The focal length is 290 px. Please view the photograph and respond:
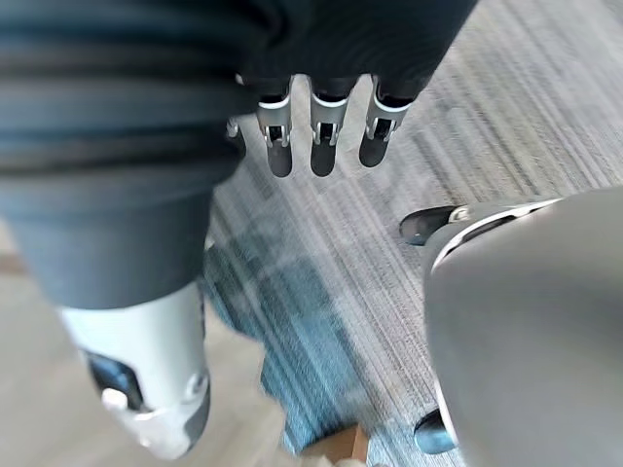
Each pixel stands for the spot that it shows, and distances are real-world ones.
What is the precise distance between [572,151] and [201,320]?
693 mm

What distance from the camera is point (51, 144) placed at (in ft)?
0.146

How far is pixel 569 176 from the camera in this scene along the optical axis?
0.516 m

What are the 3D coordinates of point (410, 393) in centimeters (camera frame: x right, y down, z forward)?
(21.4, 29.9, 59.1)

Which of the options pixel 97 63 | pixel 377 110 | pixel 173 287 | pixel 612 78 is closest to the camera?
pixel 97 63

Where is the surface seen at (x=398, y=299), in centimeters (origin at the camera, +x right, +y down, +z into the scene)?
(19.1, 10.9, 59.1)

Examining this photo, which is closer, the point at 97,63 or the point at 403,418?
the point at 97,63

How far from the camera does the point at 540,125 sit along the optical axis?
1.724ft

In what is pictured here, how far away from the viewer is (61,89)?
41 mm

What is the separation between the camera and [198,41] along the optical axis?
4.5 cm

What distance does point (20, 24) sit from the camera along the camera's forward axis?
0.122ft

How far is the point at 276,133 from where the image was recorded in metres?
0.154

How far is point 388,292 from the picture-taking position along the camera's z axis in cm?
59.5

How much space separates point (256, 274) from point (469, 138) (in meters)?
0.513

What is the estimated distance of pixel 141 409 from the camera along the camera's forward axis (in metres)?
0.070

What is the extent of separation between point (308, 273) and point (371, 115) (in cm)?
51.4

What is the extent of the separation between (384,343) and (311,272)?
0.208 metres

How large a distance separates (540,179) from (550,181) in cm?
1.6

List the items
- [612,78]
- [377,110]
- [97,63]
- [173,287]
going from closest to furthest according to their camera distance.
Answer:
1. [97,63]
2. [173,287]
3. [377,110]
4. [612,78]

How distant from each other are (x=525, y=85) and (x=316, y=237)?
1.564 feet

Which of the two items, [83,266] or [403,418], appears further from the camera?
[403,418]

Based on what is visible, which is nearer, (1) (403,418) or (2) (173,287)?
(2) (173,287)

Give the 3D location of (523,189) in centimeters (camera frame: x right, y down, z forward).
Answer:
(39.9, -10.1, 53.3)
